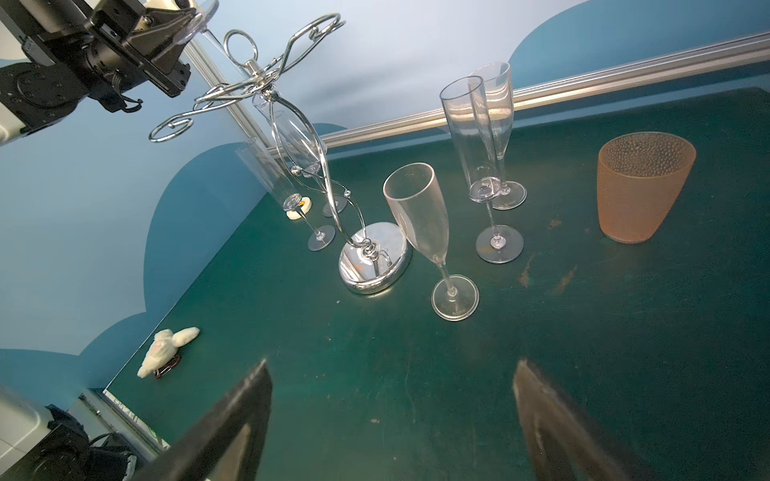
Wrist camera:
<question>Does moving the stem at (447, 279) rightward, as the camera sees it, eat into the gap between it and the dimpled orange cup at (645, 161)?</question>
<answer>yes</answer>
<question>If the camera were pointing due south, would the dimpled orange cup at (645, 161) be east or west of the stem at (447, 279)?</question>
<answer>west</answer>
